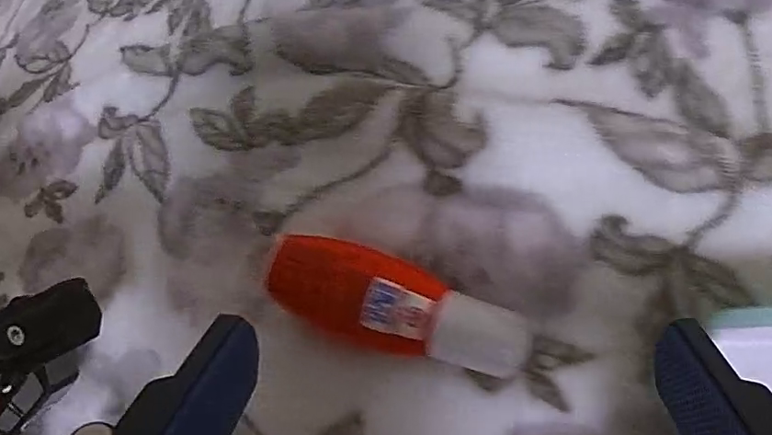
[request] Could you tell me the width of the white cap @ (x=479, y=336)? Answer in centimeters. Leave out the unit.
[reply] 1.8
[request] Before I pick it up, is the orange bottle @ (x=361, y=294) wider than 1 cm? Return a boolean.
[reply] True
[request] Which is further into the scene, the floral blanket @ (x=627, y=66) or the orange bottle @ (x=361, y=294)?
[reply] floral blanket
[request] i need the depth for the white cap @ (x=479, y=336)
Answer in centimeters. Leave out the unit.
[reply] 14.2
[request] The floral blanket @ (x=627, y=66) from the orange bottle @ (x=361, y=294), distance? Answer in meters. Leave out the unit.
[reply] 0.117
